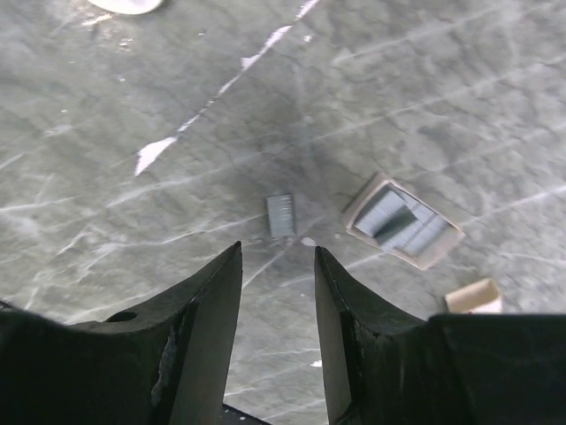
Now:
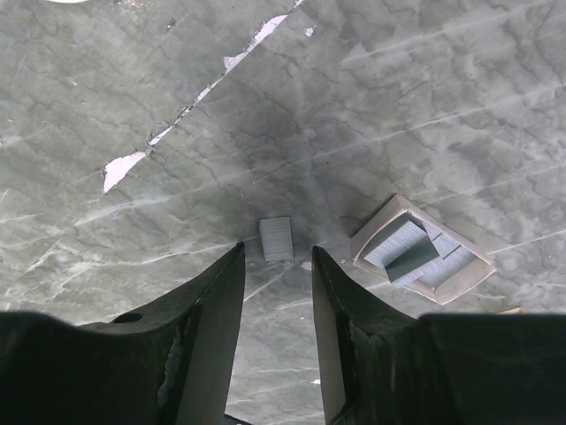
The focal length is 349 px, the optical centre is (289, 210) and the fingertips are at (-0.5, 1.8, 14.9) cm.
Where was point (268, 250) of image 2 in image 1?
[273, 226]
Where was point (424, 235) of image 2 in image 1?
[405, 205]
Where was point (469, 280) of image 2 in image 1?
[444, 248]
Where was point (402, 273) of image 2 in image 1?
[388, 238]
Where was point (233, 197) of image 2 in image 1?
[245, 176]
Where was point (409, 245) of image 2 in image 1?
[392, 215]
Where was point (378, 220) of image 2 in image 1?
[365, 193]
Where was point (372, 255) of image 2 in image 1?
[363, 224]
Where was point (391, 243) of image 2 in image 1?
[378, 211]
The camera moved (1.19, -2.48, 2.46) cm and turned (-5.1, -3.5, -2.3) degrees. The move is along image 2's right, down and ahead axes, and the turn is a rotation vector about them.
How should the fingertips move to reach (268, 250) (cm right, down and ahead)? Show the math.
In image 1: (273, 226)
Lens distortion: small
Without the rotation = (273, 226) rotated by (5.1, 3.5, 2.3) degrees = (294, 195)
Disparity in y = 195 - 250 = -55 px
Pixels from centre = 195 - 210 = -15 px
Depth = (focal length * move down - pixels from centre * move ahead) / disparity = (349 * (-2.48) - (-15) * 2.46) / (-55) = (-865.52 - (-36.9)) / (-55) = -828.62 / (-55) = 15.1 cm
Right of the camera = (x - centre x) * depth / focal length = (268 - 289) * 15.1 / 349 = -0.9 cm
Down from the camera = (y - centre y) * depth / focal length = (250 - 210) * 15.1 / 349 = 1.7 cm
From the fingertips = (right, down, depth) - fingertips = (-0.9, 1.7, 15.1) - (-0.5, 1.8, 14.9) = (-0.4, -0.1, 0.2) cm
Between the fingers? yes
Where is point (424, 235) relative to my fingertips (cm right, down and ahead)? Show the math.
In image 1: (405, 205)
Lens distortion: small
Without the rotation = (405, 205) rotated by (5.1, 3.5, 2.3) degrees = (431, 179)
Disparity in y = 179 - 235 = -56 px
Pixels from centre = 179 - 210 = -31 px
Depth = (focal length * move down - pixels from centre * move ahead) / disparity = (349 * (-2.48) - (-31) * 2.46) / (-56) = (-865.52 - (-76.26)) / (-56) = -789.26 / (-56) = 14.1 cm
Right of the camera = (x - centre x) * depth / focal length = (424 - 289) * 14.1 / 349 = 5.5 cm
Down from the camera = (y - centre y) * depth / focal length = (235 - 210) * 14.1 / 349 = 1.0 cm
From the fingertips = (right, down, depth) - fingertips = (5.5, 1.0, 14.1) - (-0.5, 1.8, 14.9) = (6.0, -0.8, -0.8) cm
Between the fingers? no
